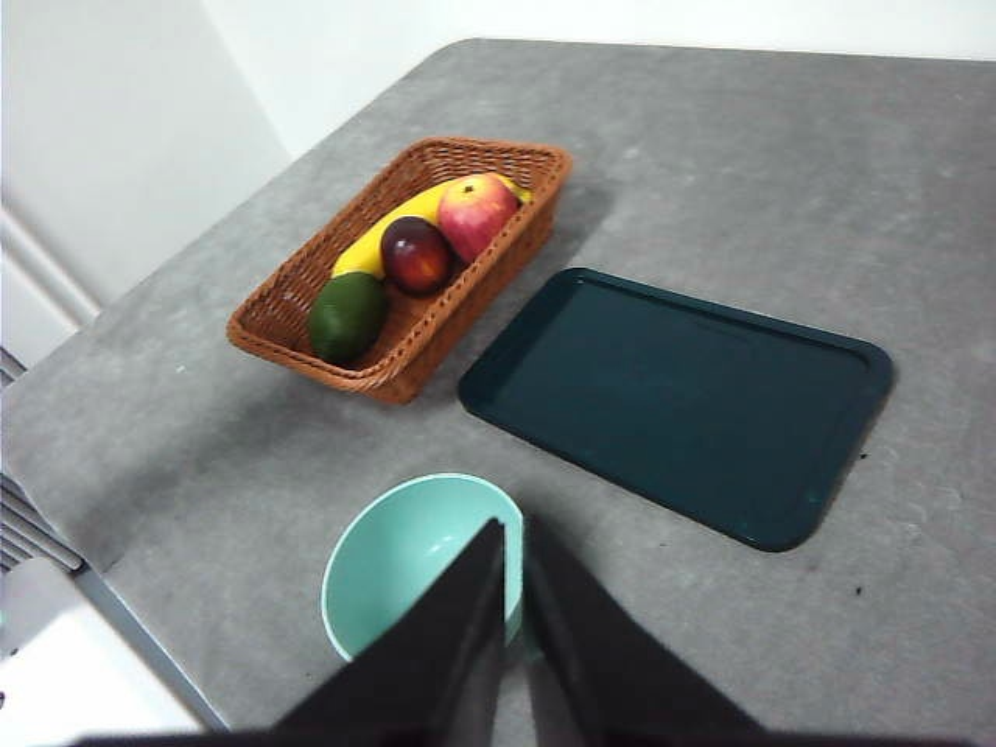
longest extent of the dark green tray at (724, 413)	0.27 m
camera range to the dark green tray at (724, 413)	0.46 m
